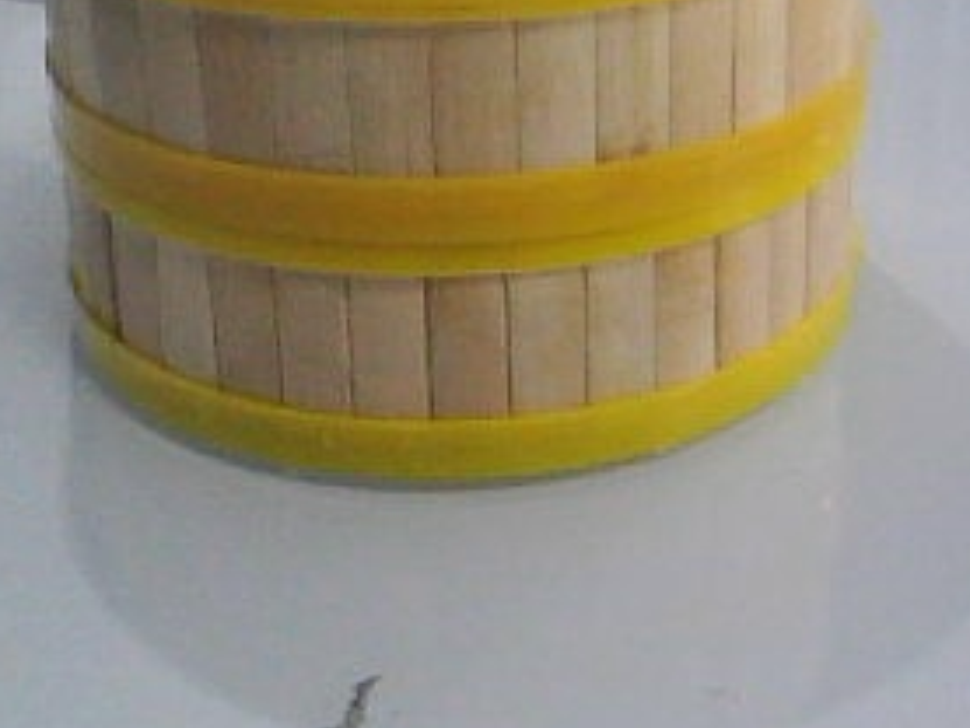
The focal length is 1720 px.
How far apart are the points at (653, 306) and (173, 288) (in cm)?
11.3
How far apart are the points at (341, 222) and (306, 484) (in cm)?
7.0
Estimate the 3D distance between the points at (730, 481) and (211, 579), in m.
0.121
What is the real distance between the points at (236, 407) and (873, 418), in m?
0.157
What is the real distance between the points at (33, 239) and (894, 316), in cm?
25.9
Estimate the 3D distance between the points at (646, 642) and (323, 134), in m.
0.127
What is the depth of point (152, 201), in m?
0.397
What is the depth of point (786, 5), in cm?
39.5
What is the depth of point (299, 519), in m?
0.396
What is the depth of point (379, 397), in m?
0.393
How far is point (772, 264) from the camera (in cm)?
41.8
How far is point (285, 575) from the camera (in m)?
0.377
